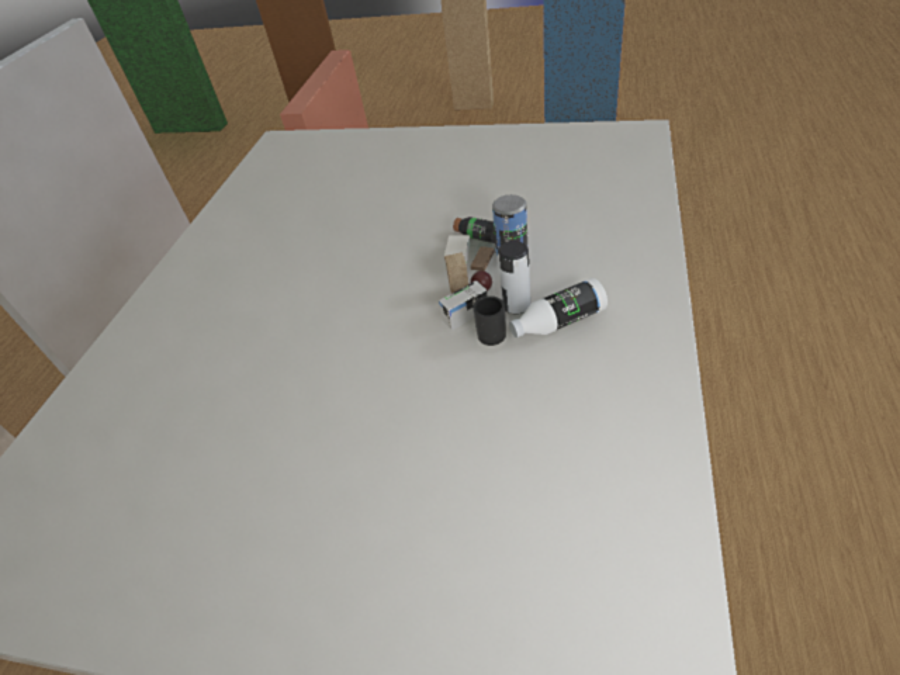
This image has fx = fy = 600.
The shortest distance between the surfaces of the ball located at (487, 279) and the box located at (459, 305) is 1.0 centimeters.
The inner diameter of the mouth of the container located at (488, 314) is 4.5 centimeters.
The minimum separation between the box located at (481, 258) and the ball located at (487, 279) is 3.6 centimeters.
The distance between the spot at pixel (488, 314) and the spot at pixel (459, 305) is 5.5 centimeters.
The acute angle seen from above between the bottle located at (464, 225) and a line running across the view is 28 deg.
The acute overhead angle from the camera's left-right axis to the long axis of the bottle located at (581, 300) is 25 deg.
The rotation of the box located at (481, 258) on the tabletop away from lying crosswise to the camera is 69 deg.
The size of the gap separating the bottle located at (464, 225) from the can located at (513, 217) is 1.6 centimeters.
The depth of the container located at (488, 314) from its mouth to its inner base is 6.5 centimeters.
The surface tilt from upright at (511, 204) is 88 deg.
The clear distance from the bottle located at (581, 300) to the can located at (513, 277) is 2.2 centimeters.
